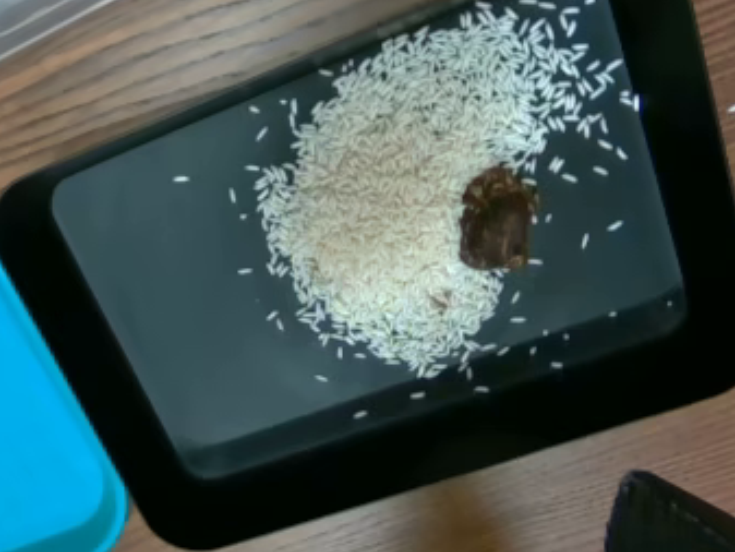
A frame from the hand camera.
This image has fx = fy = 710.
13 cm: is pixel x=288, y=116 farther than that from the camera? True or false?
True

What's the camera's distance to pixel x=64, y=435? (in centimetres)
33.8

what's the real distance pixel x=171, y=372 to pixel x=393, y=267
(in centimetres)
11.7

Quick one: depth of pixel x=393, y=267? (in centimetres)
31.3

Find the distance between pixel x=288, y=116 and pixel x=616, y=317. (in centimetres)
17.2

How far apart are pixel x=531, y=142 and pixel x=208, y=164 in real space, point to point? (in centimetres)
13.6

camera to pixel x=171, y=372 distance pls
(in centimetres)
33.1

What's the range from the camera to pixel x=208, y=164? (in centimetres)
29.8

